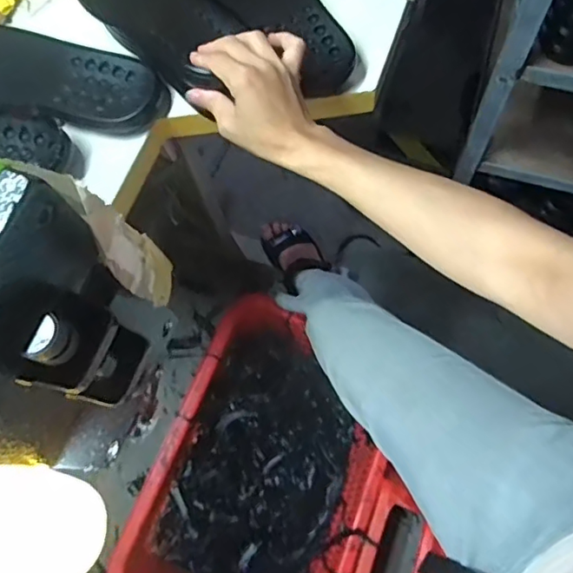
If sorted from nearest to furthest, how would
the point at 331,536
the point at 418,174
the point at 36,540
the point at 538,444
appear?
1. the point at 36,540
2. the point at 418,174
3. the point at 538,444
4. the point at 331,536

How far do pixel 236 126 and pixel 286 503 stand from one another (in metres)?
0.836

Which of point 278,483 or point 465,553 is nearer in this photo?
point 465,553

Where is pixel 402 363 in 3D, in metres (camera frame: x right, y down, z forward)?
(0.128, 0.082, 0.621)

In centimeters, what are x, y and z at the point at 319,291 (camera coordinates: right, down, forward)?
(4.5, 0.4, 76.1)

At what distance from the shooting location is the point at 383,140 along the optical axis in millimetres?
1434

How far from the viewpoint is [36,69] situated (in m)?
0.585

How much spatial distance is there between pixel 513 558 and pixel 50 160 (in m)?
0.565

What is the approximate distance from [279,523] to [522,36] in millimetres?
908

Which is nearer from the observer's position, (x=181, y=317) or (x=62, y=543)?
(x=62, y=543)

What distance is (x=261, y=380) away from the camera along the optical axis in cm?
114.9

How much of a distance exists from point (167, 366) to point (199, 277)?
221 mm

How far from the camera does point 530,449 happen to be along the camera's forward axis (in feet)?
1.742

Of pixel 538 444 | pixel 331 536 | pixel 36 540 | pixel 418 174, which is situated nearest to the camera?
pixel 36 540

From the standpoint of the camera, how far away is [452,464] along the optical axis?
0.559m

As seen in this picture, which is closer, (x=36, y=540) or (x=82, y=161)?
(x=36, y=540)

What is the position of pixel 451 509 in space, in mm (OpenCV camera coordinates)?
(160, 212, 556)

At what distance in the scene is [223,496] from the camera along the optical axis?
109.6cm

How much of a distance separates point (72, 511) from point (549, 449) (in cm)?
46.2

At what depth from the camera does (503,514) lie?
1.718ft

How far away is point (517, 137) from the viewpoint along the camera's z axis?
965mm

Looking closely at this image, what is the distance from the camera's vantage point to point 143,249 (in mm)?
219

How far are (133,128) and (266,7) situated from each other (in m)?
0.202
